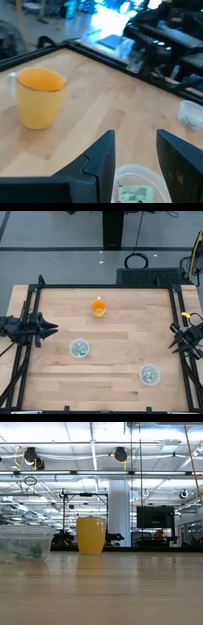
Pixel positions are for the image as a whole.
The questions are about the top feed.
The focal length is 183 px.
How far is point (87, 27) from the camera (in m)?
4.63
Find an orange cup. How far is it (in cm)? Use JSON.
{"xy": [40, 98], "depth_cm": 30.7}
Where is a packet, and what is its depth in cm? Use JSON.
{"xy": [134, 194], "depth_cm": 28.3}
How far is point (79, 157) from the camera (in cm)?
7.1
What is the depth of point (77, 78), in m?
0.60
